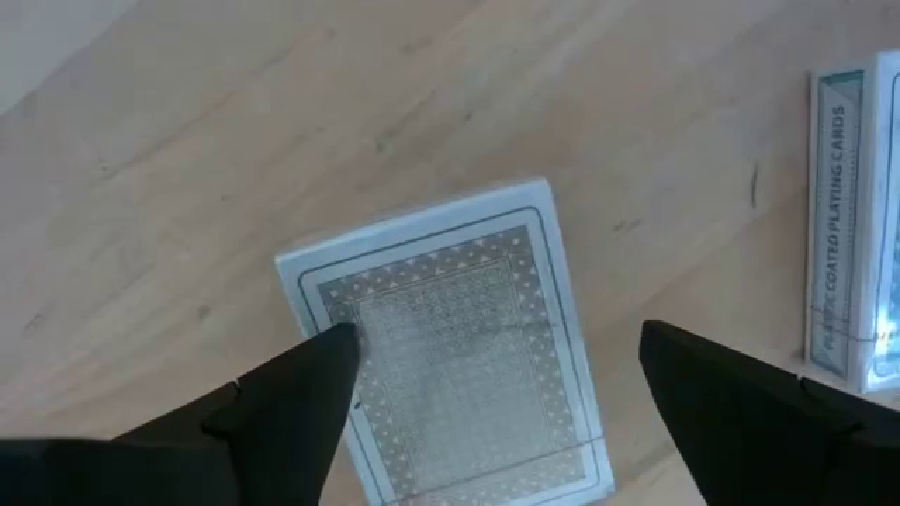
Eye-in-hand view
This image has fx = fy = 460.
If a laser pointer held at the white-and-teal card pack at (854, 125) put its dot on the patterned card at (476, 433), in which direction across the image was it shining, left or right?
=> Left
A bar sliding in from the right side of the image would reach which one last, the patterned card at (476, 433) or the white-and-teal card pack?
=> The patterned card
